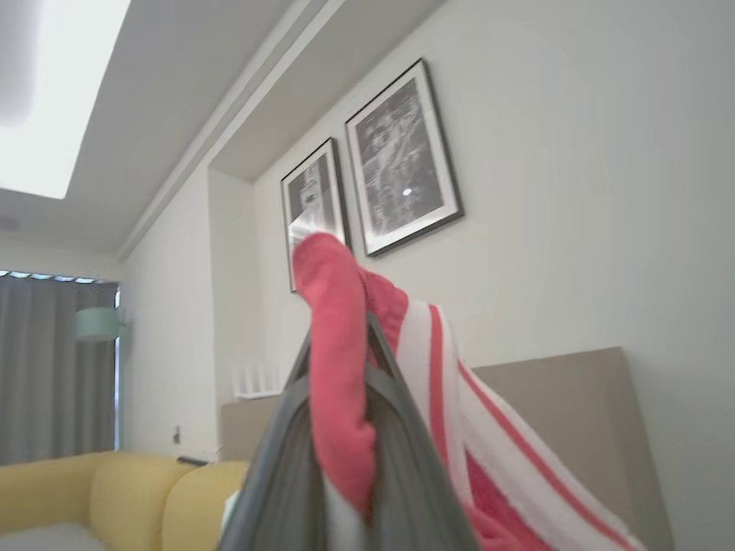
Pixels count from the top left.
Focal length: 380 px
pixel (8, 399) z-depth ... 241 cm
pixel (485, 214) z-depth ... 117 cm
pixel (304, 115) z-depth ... 181 cm
